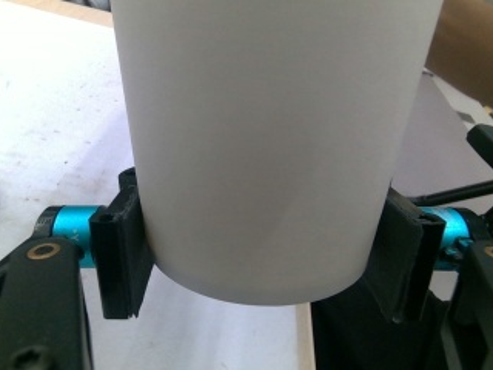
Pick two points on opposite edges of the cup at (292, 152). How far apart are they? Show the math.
Real size ≈ 5.5 cm
Opposite edges: (133, 152), (398, 152)
Size in pixels = 398 − 133 = 265 px
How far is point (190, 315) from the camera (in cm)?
21.0
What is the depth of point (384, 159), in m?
0.07
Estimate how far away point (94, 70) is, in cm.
40.7
